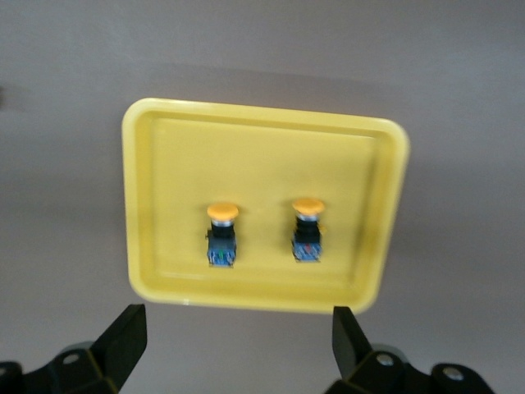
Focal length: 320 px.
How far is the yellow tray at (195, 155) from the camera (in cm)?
39.5
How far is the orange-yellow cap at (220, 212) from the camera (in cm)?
39.2
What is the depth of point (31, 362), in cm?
48.3
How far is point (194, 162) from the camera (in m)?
0.396
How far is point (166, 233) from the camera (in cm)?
42.4
